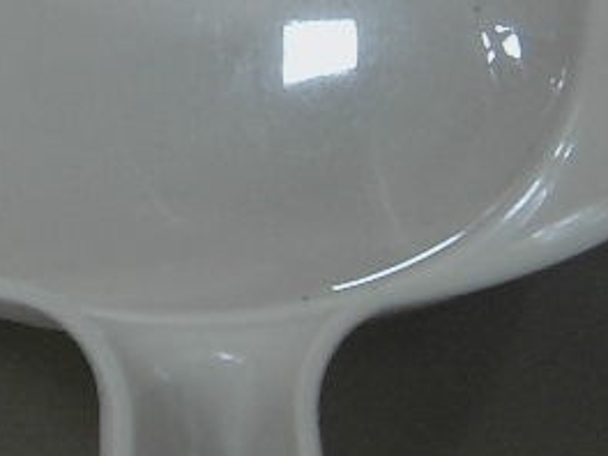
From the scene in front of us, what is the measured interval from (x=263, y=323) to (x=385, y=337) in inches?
3.81

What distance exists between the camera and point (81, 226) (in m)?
0.232

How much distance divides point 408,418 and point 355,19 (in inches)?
3.67

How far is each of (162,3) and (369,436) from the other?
0.110 metres

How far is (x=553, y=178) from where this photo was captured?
9.54 inches

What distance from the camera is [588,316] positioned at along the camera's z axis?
0.264 meters

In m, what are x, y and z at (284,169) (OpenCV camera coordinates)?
(-0.004, -0.013, 0.244)

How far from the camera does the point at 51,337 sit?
23.8 centimetres

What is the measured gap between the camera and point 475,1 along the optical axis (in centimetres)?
26.4

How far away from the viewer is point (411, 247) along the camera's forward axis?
241 mm

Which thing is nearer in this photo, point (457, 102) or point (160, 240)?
point (160, 240)

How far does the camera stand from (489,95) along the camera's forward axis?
256 millimetres

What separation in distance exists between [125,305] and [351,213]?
0.055 m

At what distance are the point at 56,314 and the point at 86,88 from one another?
9.2cm

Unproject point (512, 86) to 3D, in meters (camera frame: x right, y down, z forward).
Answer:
(0.048, -0.033, 0.258)

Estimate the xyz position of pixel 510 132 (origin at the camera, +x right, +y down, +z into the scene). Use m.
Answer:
(0.046, -0.022, 0.253)

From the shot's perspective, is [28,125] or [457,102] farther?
[457,102]

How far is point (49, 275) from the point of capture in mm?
226

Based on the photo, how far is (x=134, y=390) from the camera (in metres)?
0.153
